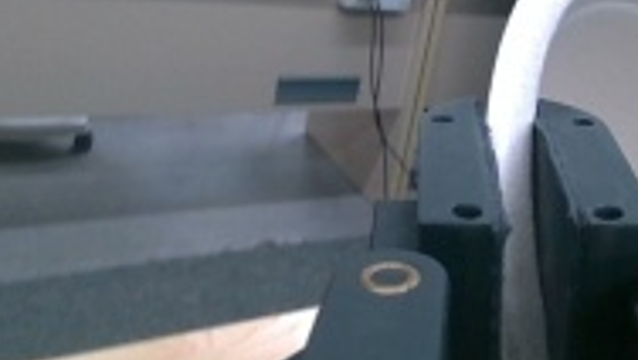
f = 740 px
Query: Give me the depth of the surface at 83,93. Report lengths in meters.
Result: The surface at 83,93 sits about 1.571 m away.
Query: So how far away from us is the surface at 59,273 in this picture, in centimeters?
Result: 165.5 cm.
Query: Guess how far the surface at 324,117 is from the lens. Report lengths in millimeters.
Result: About 2346 mm from the camera.
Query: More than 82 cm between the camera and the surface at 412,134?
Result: Yes.
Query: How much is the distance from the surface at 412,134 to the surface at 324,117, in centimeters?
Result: Looks like 47.7 cm.
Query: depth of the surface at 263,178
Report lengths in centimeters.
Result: About 217.1 cm from the camera.
